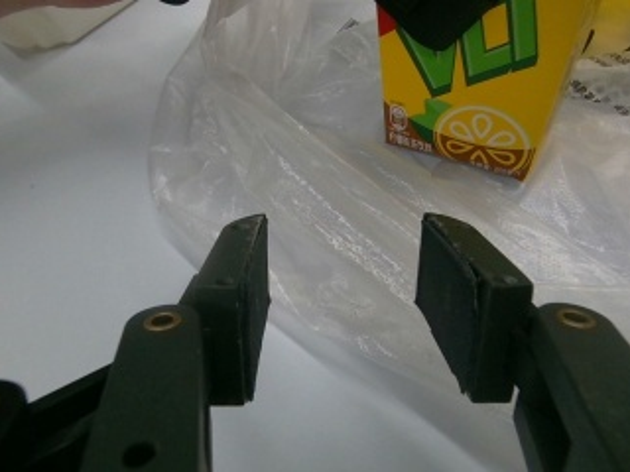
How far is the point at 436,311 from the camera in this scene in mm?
92

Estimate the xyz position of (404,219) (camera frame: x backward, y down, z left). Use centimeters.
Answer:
(-17.5, -0.7, -3.7)

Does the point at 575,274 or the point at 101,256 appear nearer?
the point at 575,274

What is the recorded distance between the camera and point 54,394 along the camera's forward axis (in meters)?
0.07

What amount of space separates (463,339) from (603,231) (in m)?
0.11

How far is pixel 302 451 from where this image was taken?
13.9cm

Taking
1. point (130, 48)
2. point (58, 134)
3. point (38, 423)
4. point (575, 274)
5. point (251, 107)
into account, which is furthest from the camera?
point (130, 48)

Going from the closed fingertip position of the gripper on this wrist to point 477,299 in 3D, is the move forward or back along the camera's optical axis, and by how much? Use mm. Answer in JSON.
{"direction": "back", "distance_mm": 39}

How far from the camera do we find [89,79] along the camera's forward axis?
28.8 centimetres

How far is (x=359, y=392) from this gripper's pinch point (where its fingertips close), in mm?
57

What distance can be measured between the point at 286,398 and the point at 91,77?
0.26 metres

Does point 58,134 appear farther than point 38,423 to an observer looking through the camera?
Yes

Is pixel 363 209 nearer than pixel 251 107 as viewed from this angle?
Yes

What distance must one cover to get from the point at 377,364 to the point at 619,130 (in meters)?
0.14

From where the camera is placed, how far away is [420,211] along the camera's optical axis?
0.17 m

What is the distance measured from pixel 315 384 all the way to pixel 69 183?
0.18 metres

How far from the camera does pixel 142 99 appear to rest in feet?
0.86

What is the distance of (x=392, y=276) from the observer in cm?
16.3

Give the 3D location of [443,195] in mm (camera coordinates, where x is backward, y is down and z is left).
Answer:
(-176, -17, -53)

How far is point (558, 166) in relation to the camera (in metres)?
0.17

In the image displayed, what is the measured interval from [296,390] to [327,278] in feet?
0.14

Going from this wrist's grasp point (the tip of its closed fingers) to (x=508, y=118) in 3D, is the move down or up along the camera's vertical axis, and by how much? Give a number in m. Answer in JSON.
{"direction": "up", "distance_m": 0.049}

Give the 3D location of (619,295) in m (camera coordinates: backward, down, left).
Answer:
(-0.140, 0.020, -0.101)

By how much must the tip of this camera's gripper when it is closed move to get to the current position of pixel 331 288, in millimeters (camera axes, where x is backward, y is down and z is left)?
(-54, 14, 4)

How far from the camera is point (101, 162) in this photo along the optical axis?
240 millimetres

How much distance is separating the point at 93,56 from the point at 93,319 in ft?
0.69

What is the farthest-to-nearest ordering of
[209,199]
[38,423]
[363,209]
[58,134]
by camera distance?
1. [58,134]
2. [209,199]
3. [363,209]
4. [38,423]
